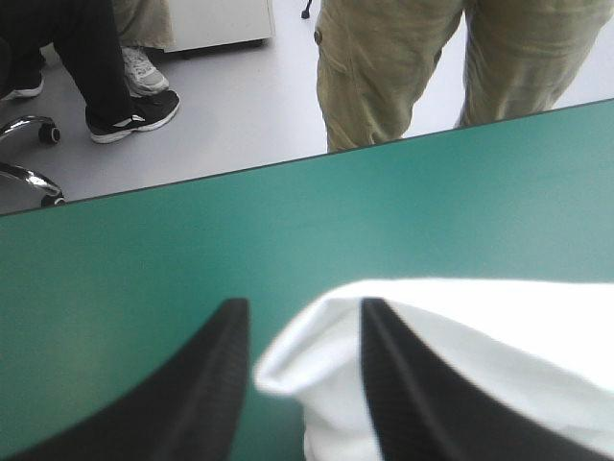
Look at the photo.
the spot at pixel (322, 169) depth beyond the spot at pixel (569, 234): 4 cm
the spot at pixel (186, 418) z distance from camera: 7 cm
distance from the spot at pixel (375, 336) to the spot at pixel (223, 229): 21 cm
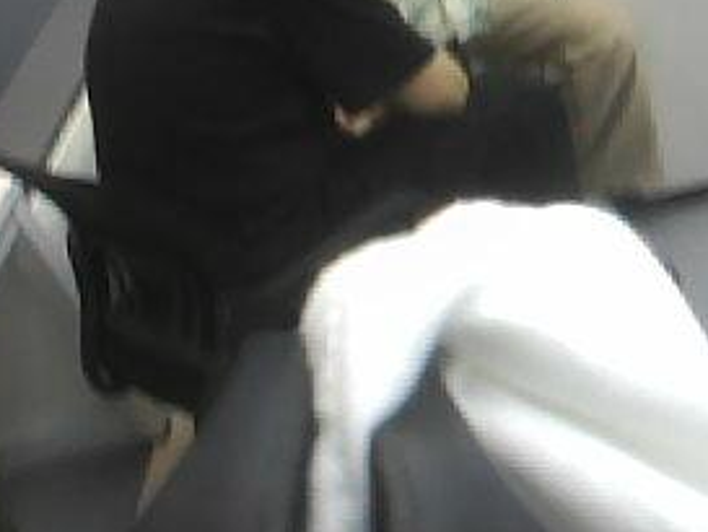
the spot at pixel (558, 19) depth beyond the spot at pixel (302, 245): 31 cm
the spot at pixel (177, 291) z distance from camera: 184 cm
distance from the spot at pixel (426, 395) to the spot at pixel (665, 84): 225 cm
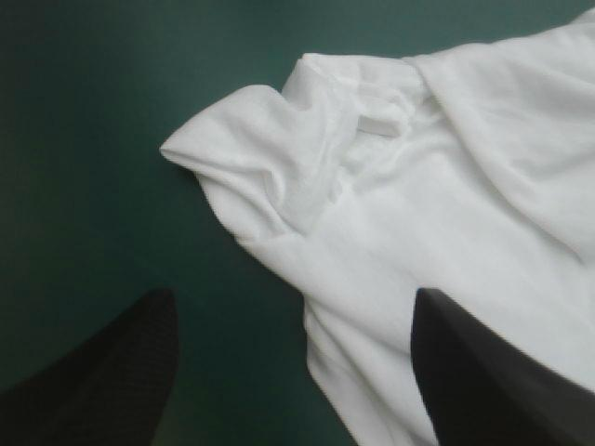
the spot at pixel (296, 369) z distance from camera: 25 cm
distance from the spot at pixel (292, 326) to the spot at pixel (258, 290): 3 cm
